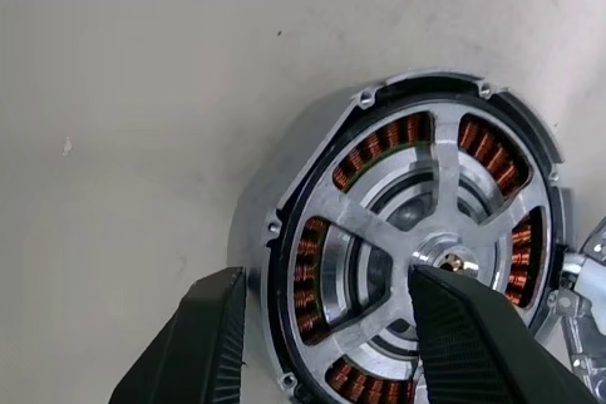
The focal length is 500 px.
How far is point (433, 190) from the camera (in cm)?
10.6
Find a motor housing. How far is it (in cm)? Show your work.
Position in the image: (390, 289)
Endpoints: (277, 378), (525, 105)
Span in pixels = √((525 - 277)² + (378 - 105)²) = 369 px
Physical span ≈ 8.1 cm
Depth = focal length × physical span / span in pixels = 500 × 8.1 / 369 = 11.0 cm
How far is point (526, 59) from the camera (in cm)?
15.2
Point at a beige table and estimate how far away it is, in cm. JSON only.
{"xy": [65, 113], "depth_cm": 11.3}
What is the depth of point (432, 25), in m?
0.141
